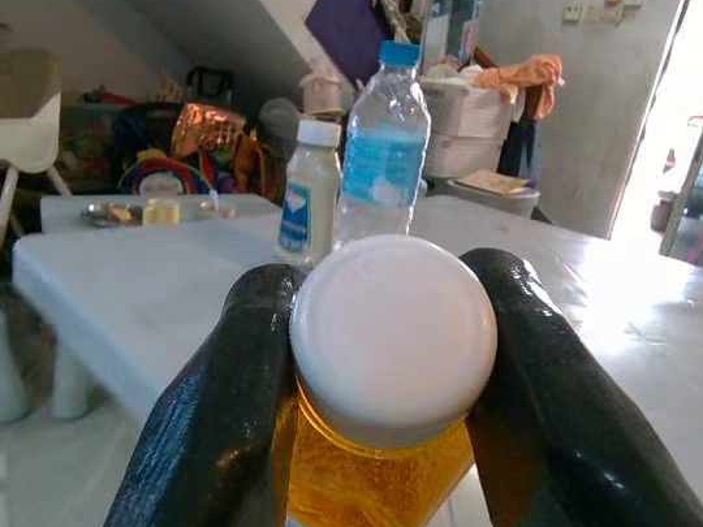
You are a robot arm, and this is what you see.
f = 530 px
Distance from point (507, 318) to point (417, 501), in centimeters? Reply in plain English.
Point (417, 501) and point (507, 318) sit about 4.1 centimeters from each other.
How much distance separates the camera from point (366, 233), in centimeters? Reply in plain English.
From the lens, point (366, 233) is about 40.7 centimeters away.
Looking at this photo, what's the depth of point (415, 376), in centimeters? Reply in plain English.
Measured from the camera, point (415, 376) is 6.8 centimeters away.
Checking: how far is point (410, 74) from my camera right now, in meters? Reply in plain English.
Seen from the camera, point (410, 74) lies at a depth of 0.383 meters.
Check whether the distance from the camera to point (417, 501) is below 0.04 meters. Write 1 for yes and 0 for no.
0
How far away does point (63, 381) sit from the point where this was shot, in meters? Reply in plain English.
From the viewpoint of this photo, point (63, 381) is 1.219 meters away.
